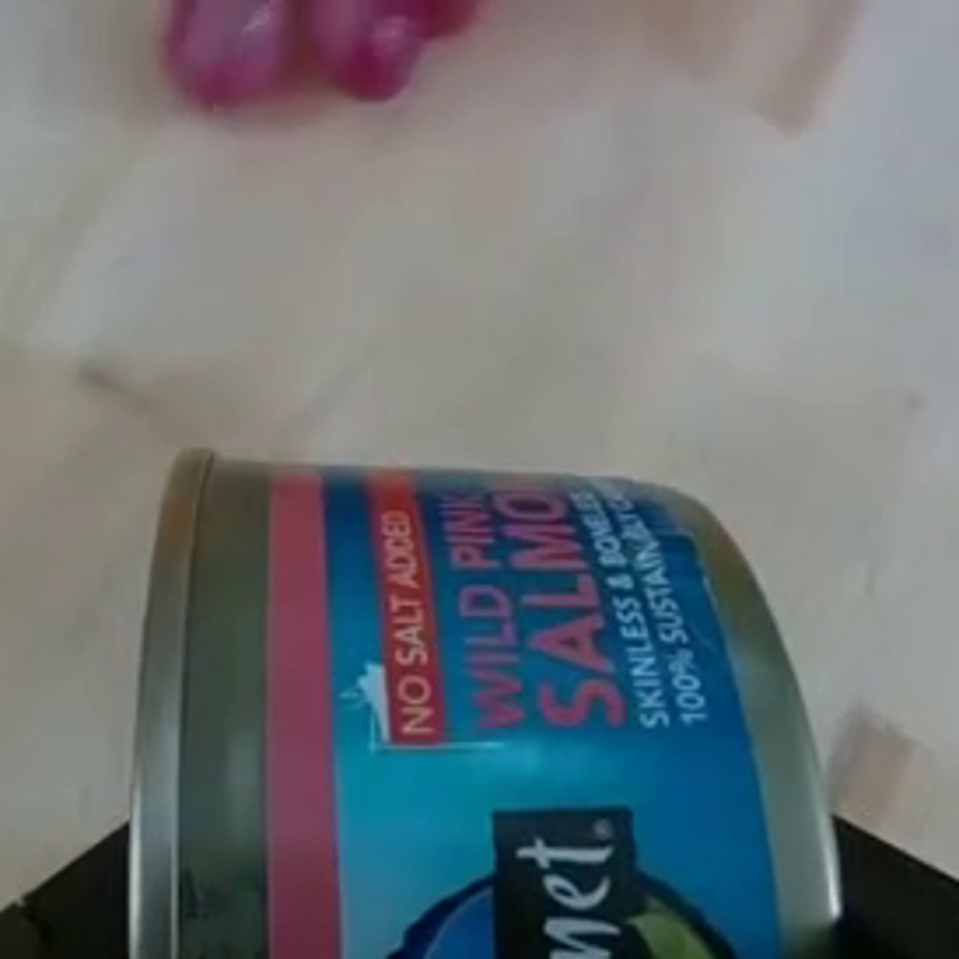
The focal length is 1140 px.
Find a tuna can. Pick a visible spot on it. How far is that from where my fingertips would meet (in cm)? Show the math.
Where the fingertips would meet: pixel (486, 812), depth ≈ 10.9 cm
Tuna can: pixel (488, 887), depth ≈ 6.8 cm
Forward = object depth - fingertip depth = 6.8 - 10.9 = -4.1 cm
Right of the fingertips ≈ -0.4 cm
Down from the fingertips ≈ -0.3 cm
Straight-line distance = √(forward² + right² + down²) = √((-4.1)² + (-0.4)² + (-0.3)²) = 4.1 cm
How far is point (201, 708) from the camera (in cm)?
7.2
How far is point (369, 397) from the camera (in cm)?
16.5
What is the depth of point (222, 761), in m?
0.070
